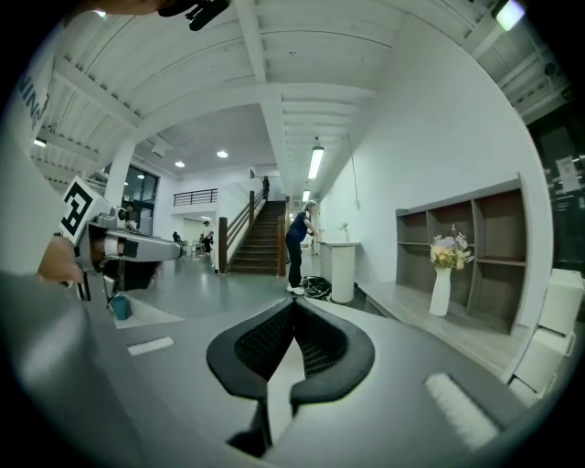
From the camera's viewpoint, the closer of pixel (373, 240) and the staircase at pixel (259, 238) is pixel (373, 240).
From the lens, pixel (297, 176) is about 3.76 metres away.
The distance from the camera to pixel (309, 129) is 1.92 metres.
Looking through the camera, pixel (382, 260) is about 1.30 metres away.
